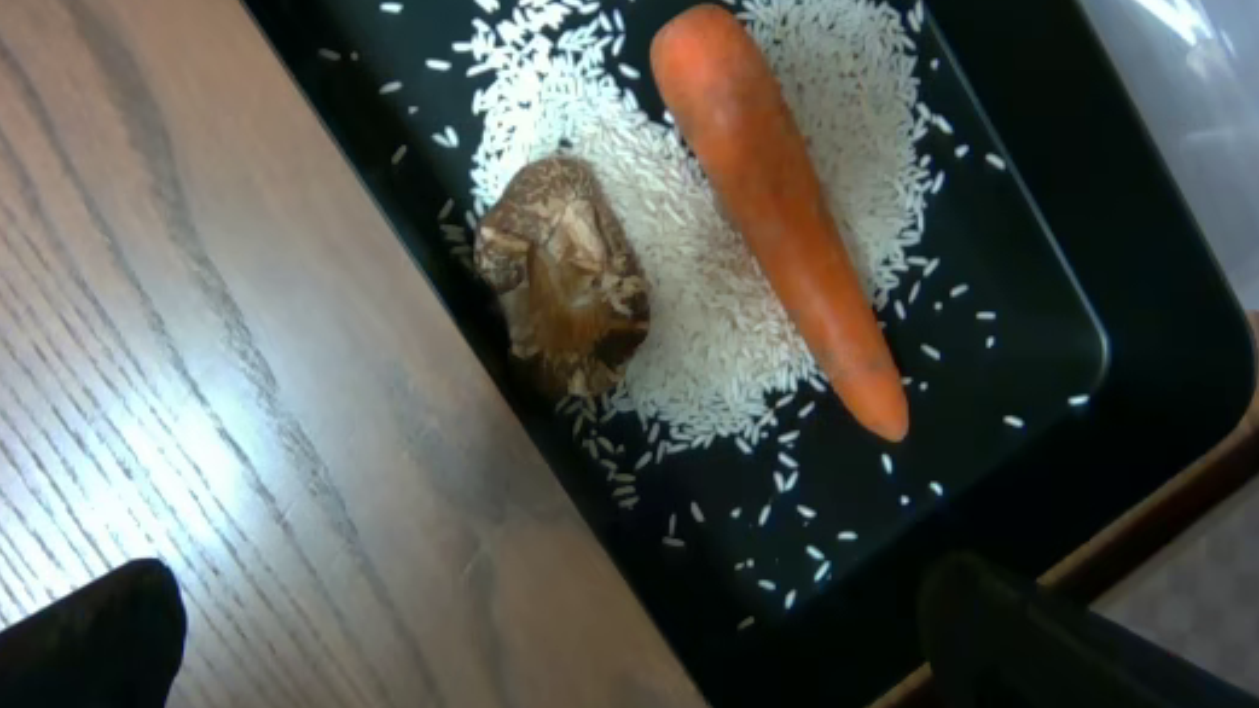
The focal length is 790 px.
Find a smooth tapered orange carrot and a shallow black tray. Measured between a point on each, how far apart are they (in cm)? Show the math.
Smooth tapered orange carrot: at (718, 85), depth: about 20.9 cm
Shallow black tray: at (1132, 303), depth: about 24.5 cm
Gap across the image: about 15.0 cm
Depth gap = 24.5 - 20.9 = 3.6 cm
Total distance = sqrt(gap across the image^2 + depth gap^2) = sqrt(15.0^2 + 3.6^2) = 15.4 cm
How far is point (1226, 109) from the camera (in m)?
0.24
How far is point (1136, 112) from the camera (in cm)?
21.4
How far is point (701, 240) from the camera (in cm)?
23.5
